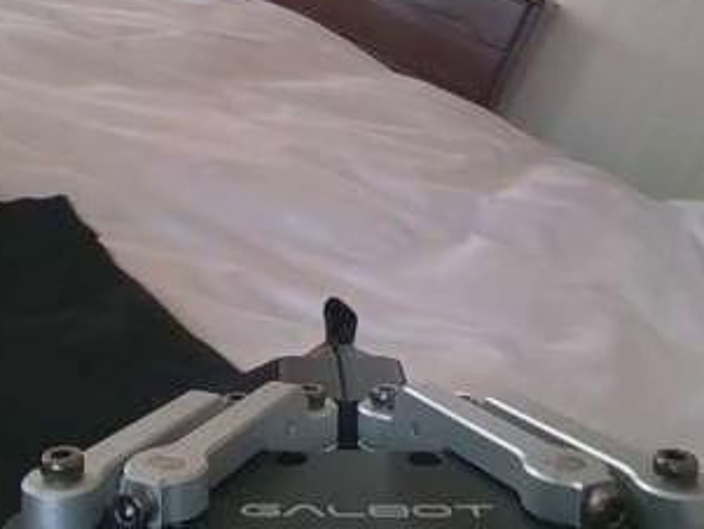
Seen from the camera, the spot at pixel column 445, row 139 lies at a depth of 1.080 metres.
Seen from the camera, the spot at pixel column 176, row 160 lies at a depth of 0.598 metres.
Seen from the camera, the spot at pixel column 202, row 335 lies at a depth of 0.427 metres.
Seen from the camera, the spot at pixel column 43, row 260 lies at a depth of 0.401 metres.
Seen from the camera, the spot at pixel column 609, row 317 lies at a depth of 0.685 metres.
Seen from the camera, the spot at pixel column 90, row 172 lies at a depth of 0.522 metres.
